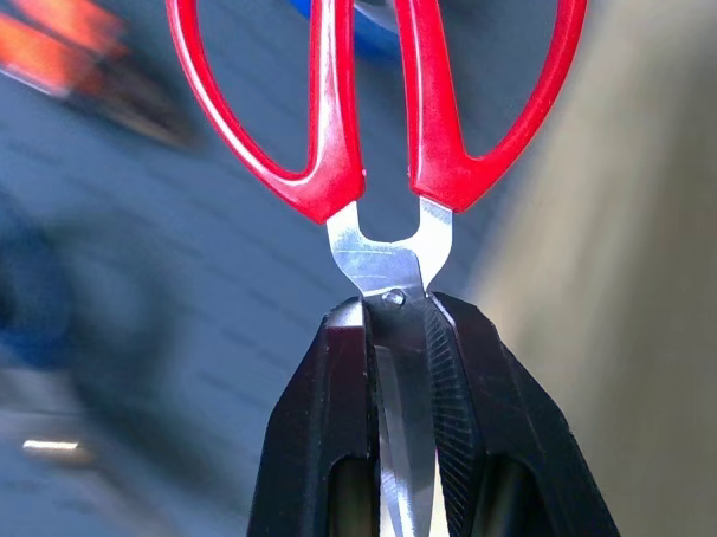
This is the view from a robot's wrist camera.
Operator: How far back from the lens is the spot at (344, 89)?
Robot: Around 3.7 in
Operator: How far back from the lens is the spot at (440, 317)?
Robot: Around 3.5 in
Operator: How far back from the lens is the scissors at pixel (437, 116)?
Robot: Around 3.7 in
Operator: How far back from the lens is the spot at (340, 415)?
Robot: Around 2.5 in
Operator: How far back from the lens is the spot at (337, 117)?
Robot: Around 3.7 in
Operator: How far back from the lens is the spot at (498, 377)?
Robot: Around 2.7 in
